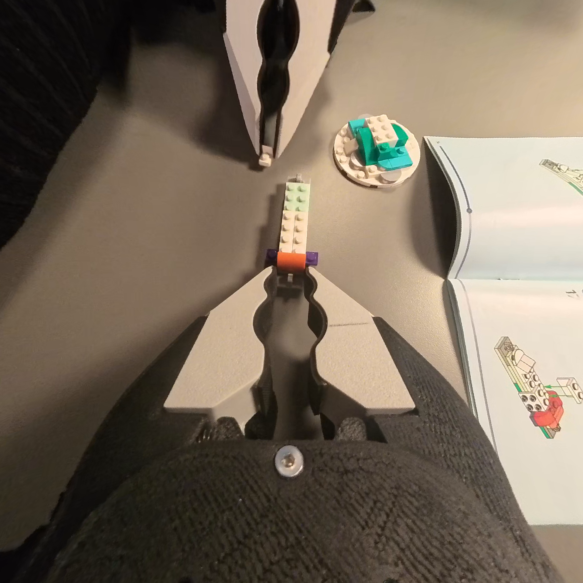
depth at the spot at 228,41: 145 millimeters
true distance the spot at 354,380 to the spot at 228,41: 197 millimeters
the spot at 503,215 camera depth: 147 millimeters
